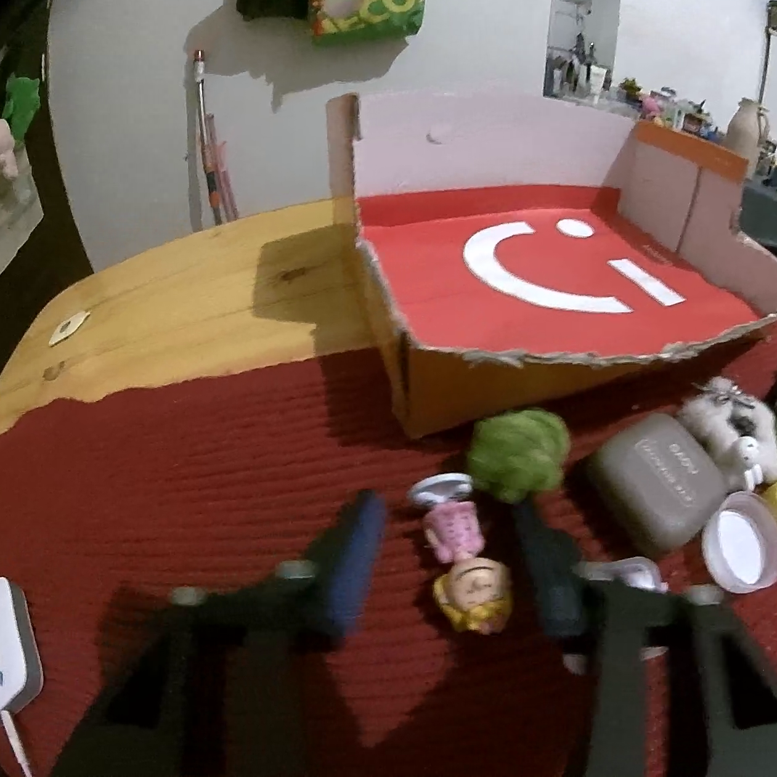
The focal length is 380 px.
(1) When the torn cardboard box at pixel (541,249) is dragged toward the photo's centre, which side of it trails, left or right?
Solution: right
(2) For someone facing the lens head-on, which arm, right or left, could reach the green pompon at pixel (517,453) without crossing their body?
Solution: left
